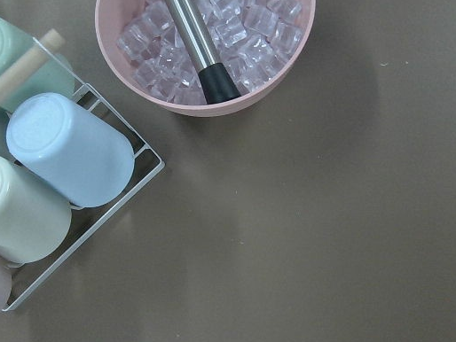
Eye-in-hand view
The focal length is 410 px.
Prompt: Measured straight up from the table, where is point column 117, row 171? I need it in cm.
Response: 9.3 cm

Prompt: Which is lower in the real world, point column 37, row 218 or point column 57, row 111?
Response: Point column 37, row 218

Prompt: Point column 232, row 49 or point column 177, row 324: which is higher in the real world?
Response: Point column 232, row 49

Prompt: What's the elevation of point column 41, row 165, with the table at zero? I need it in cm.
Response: 14.4 cm

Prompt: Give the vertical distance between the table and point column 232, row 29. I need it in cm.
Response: 4.3 cm

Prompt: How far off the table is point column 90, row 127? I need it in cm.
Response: 13.0 cm

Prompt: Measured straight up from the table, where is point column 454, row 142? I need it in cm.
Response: 0.0 cm

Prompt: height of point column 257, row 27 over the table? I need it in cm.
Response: 4.4 cm

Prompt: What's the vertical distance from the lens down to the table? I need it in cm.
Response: 42.5 cm

